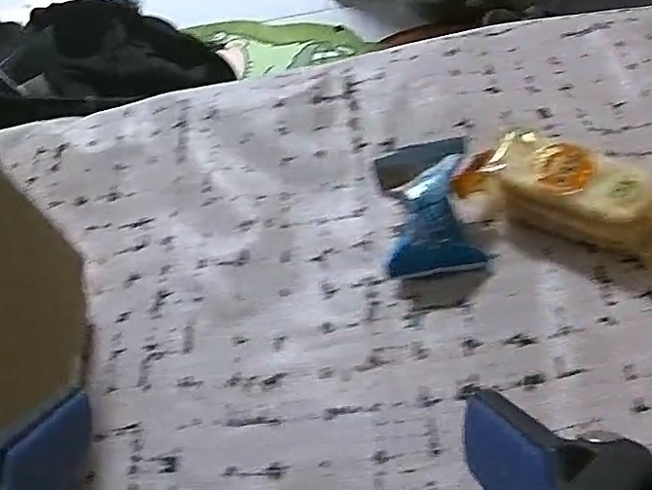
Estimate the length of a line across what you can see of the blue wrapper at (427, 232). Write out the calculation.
True size ≈ 4.2 cm
Opposite edges: (413, 180), (440, 274)
Size in pixels = √((440 − 413)² + (274 − 180)²) = 98 px
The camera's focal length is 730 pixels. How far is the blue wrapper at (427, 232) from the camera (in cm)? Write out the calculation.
Distance = focal length × true size / size in pixels = 730 × 4.2 / 98 = 31.3 cm
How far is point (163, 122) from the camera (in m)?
0.437
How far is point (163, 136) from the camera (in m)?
0.430
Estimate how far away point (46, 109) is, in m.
0.981
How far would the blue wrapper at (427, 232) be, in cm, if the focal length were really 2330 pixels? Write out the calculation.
Distance = focal length × true size / size in pixels = 2330 × 4.2 / 98 = 99.9 cm
